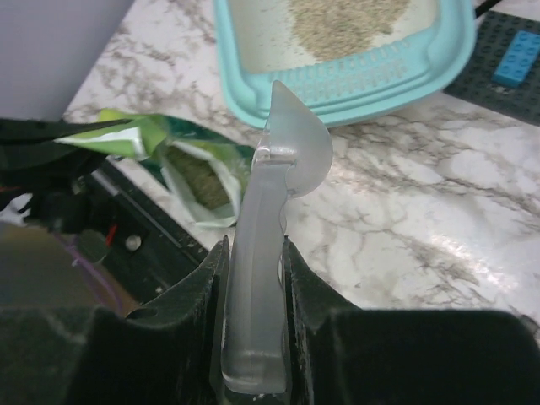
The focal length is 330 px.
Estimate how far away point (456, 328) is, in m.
0.033
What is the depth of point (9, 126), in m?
0.292
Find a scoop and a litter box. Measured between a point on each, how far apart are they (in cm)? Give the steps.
Scoop: pixel (293, 153), depth: about 18.6 cm
Litter box: pixel (411, 62), depth: about 38.6 cm
Difference across the image: about 20.5 cm
Depth difference = 38.6 - 18.6 = 20.0 cm
Distance = sqrt(difference across the image^2 + depth difference^2) = sqrt(20.5^2 + 20.0^2) = 28.6 cm
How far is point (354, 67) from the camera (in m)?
0.413
